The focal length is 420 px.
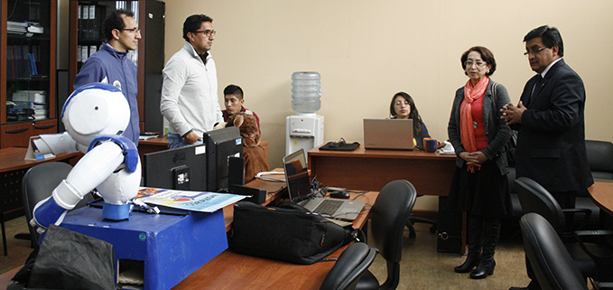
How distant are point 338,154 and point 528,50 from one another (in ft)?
4.90

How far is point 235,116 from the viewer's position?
2.66m

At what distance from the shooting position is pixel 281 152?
15.6 ft

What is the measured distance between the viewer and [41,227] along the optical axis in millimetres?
1033

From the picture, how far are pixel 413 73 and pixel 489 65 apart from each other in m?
1.48

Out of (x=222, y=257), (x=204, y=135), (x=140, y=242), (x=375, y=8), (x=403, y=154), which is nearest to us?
(x=140, y=242)

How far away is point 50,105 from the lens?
4430 millimetres

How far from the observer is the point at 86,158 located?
39.3 inches

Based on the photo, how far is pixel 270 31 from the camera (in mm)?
4641

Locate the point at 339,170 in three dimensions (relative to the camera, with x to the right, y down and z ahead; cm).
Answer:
(27, 21, 346)

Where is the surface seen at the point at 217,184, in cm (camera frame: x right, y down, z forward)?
(-41, 18, 191)

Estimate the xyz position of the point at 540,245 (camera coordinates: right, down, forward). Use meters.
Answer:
(0.59, 0.25, 1.07)

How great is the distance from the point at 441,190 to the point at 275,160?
2.04 meters

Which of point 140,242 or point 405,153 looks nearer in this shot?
point 140,242

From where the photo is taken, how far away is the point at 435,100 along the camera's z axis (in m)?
4.19

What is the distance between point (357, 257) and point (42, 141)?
36.4 inches

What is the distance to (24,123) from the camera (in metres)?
4.09

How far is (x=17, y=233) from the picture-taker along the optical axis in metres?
3.43

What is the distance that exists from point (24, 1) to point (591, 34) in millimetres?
5424

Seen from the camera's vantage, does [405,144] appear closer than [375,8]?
Yes

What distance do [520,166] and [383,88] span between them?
2099mm

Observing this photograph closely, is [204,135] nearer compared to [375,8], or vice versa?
[204,135]

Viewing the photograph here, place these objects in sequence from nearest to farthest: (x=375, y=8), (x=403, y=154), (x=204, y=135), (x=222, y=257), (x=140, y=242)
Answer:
(x=140, y=242) → (x=222, y=257) → (x=204, y=135) → (x=403, y=154) → (x=375, y=8)
